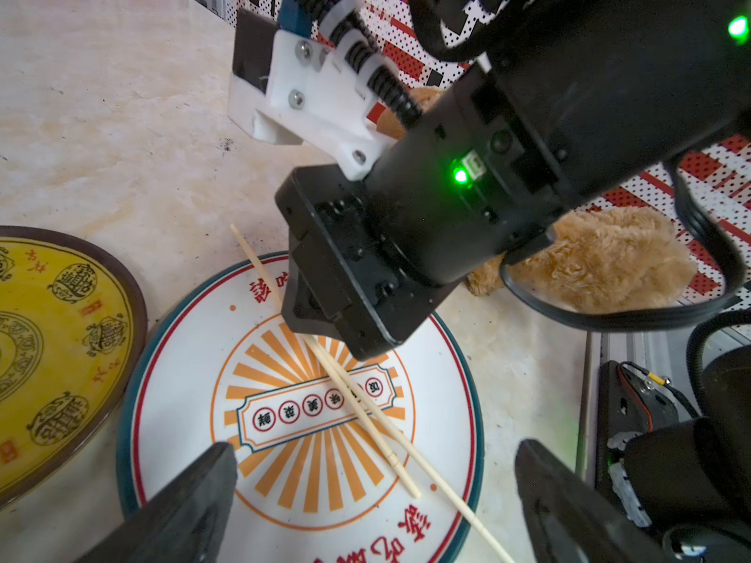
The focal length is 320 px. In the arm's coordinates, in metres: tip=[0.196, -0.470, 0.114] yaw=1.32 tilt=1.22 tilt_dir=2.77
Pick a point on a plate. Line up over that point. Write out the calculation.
Plate: at (182, 371)
Where the gripper would land: (317, 509)
Error right in the picture ≈ -0.083 m
Error up in the picture ≈ 0.053 m
Picture right, in the arm's axes = (cos(yaw), sin(yaw)) = (cos(1.32), sin(1.32)) = (0.248, 0.969)
Picture up, in the arm's axes = (-sin(yaw), cos(yaw)) = (-0.969, 0.248)
Move = error right × picture right + error up × picture up = -0.083 × (0.248, 0.969) + 0.053 × (-0.969, 0.248) = (-0.072, -0.067) m
New position = tip + move = (0.196, -0.470) + (-0.072, -0.067) = (0.124, -0.537) m
Distance to move = √((-0.072)² + (-0.067)²) = 0.098 m
Lined up already (within 0.02 m)? 0.098 ≥ 0.02, so no
